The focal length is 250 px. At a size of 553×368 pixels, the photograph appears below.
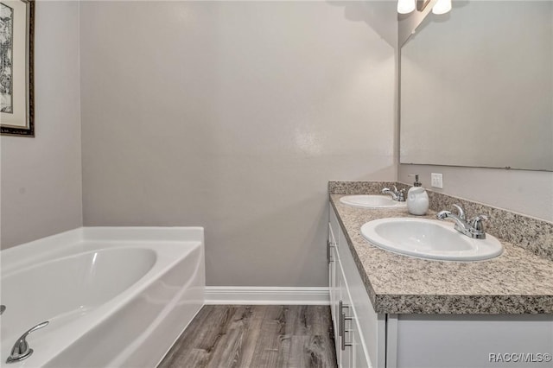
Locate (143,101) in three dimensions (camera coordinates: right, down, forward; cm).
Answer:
(-107, -66, 204)

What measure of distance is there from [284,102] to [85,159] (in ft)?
5.50

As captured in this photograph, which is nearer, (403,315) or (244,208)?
(403,315)

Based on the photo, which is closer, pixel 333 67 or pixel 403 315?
pixel 403 315

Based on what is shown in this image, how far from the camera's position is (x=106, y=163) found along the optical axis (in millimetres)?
2076

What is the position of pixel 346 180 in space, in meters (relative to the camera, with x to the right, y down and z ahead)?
(0.55, -0.02, 2.01)

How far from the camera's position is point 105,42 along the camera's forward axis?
2.04 meters

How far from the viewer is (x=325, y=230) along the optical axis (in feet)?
6.68

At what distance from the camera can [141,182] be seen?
81.4 inches

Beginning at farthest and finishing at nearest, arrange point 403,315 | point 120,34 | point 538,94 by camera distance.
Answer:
point 120,34 → point 538,94 → point 403,315

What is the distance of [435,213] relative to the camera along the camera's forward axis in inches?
52.2

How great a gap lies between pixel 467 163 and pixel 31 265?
2.52 metres

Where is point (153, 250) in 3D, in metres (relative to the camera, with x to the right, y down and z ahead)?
(-0.90, 0.48, 1.86)

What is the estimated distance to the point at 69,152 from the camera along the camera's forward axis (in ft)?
6.49

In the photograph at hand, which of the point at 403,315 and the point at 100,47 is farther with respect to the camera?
the point at 100,47

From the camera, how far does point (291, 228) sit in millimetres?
2049

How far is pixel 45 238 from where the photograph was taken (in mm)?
1799

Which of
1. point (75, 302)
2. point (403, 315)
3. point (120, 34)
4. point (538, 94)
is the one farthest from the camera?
point (120, 34)

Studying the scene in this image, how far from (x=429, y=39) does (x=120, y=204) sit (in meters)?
2.49

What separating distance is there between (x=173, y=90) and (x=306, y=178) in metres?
1.27

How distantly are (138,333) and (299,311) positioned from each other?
1.12m

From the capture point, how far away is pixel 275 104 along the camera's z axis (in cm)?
201

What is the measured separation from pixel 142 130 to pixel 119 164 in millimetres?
338
